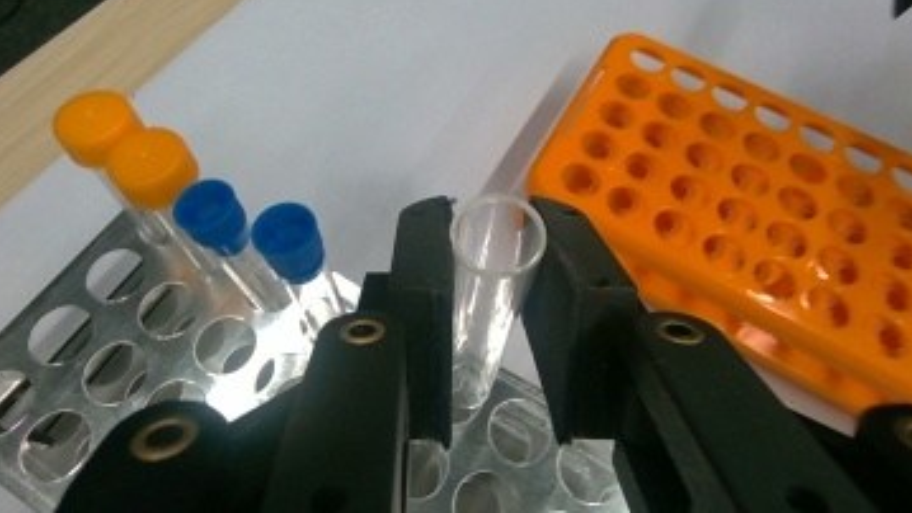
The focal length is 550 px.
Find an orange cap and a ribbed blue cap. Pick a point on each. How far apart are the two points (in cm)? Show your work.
Orange cap: at (97, 118), depth ≈ 14.9 cm
Ribbed blue cap: at (285, 234), depth ≈ 13.6 cm
Offset across the image ≈ 6.3 cm
Depth offset = 14.9 - 13.6 = 1.3 cm
Distance = sqrt(offset across the image^2 + depth offset^2) = sqrt(6.3^2 + 1.3^2) = 6.4 cm
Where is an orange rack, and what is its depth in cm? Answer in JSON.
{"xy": [786, 229], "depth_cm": 24.2}
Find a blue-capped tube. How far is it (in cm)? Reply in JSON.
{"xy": [209, 214], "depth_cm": 14.2}
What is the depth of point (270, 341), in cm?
17.6
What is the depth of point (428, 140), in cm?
31.2
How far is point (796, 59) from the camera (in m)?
0.362
